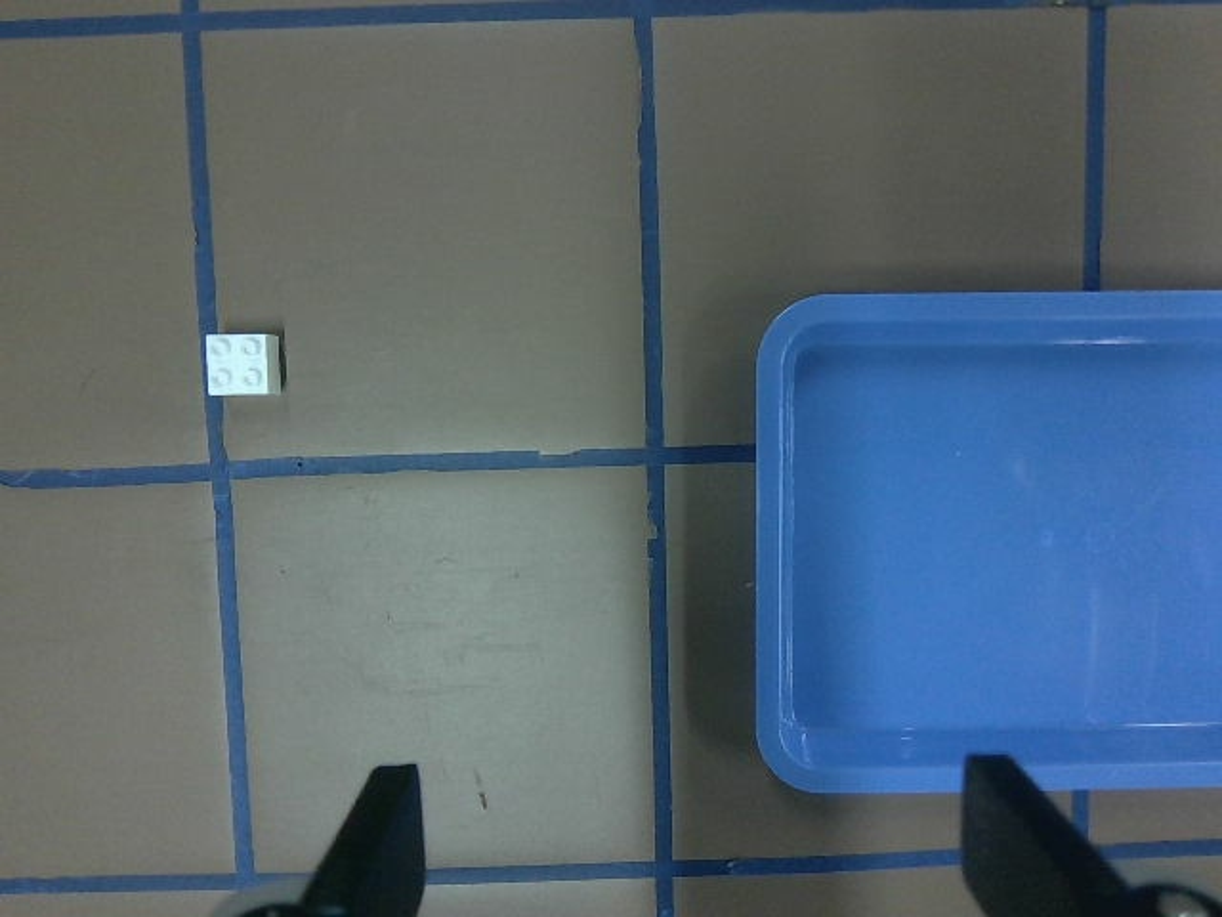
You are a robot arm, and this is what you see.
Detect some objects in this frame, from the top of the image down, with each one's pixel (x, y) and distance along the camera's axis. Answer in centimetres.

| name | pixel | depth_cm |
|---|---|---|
| white toy brick | [235, 363] | 47.1 |
| blue plastic tray | [988, 522] | 49.3 |

